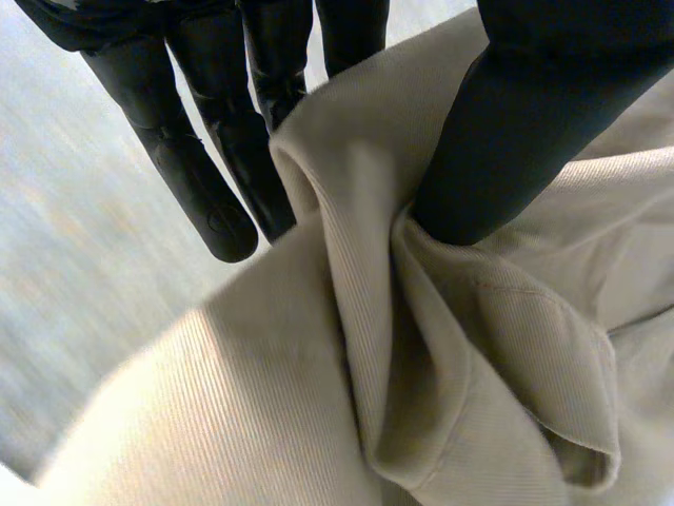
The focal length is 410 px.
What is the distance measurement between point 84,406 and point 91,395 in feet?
0.053

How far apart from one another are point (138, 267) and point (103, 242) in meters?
0.056

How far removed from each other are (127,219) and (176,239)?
0.069 m

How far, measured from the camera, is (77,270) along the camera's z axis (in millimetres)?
559

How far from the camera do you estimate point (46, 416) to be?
0.553m

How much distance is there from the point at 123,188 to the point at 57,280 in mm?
152

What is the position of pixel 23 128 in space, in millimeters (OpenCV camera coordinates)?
(-413, -169, 538)

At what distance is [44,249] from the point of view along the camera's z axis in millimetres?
547

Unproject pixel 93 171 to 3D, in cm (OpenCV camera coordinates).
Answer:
(-33.5, -11.7, 56.1)

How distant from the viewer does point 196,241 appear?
59.9cm

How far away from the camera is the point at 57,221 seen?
0.551m

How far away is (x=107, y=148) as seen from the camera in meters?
0.565

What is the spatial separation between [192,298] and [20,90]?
1.150 feet

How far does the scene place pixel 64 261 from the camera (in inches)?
21.82

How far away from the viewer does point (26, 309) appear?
1.783 ft

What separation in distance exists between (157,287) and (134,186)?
0.478 ft

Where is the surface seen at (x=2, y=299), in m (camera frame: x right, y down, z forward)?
(-0.439, 0.057, 0.536)

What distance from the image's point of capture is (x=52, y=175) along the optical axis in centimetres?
54.8
